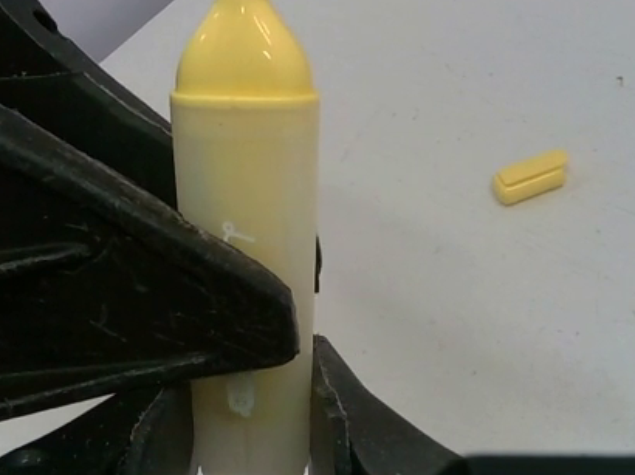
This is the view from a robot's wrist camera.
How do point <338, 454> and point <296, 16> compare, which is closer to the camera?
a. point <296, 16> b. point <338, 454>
b.
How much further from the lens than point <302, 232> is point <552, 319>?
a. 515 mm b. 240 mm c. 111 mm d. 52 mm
b.
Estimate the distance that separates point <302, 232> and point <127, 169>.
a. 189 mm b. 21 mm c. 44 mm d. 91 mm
c.
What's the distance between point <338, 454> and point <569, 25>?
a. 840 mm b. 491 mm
b.
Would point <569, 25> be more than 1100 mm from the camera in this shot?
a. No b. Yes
a.
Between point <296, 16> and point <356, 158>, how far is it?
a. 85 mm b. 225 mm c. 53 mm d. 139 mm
b.
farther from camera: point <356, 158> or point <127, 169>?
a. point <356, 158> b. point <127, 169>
a.
